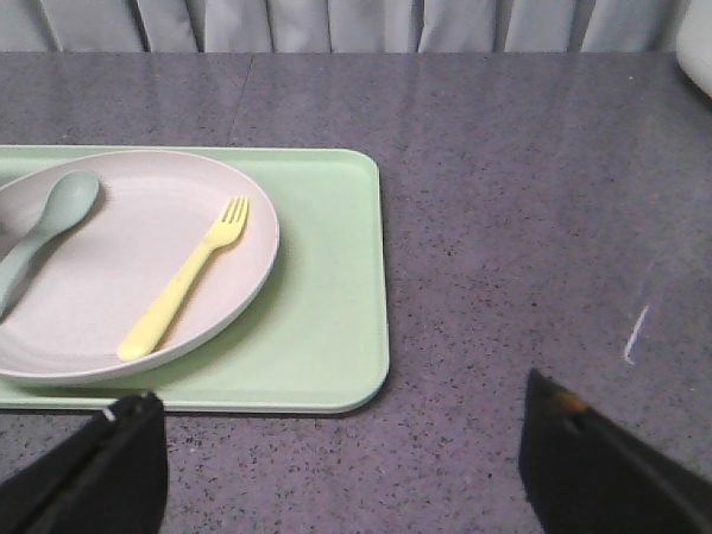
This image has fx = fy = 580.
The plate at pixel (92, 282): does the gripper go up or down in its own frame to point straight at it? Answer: down
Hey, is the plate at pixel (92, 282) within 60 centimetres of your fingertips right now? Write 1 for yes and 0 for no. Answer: 1
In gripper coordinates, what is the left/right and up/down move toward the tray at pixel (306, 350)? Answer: left 1.8 centimetres / down 9.9 centimetres
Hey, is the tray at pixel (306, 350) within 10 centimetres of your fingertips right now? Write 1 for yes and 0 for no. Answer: 0
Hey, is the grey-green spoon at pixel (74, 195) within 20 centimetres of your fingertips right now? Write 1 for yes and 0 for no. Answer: 0
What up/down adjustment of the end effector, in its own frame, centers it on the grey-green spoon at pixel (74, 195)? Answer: down 3.3 centimetres
